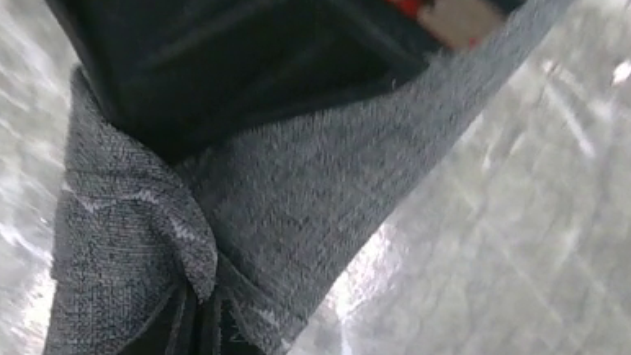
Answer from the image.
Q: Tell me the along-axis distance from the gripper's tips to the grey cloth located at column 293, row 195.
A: 2.5 centimetres.
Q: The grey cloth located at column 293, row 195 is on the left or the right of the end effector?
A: Right.
